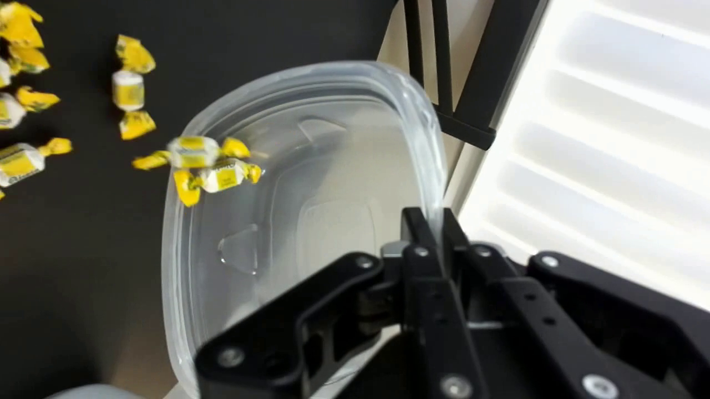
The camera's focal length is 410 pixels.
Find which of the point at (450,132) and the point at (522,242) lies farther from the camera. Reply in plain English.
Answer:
Of the pair the point at (450,132) and the point at (522,242), the one farther out is the point at (522,242).
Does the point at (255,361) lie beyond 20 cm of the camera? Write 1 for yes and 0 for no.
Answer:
0
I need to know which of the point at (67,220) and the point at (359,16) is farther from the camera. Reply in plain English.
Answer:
Of the point at (67,220) and the point at (359,16), the one farther from the camera is the point at (359,16).
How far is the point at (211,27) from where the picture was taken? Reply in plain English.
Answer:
Judging by eye, the point at (211,27) is 27.8 cm from the camera.
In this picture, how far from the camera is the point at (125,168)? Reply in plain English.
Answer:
The distance from the camera to the point at (125,168) is 27.4 cm.
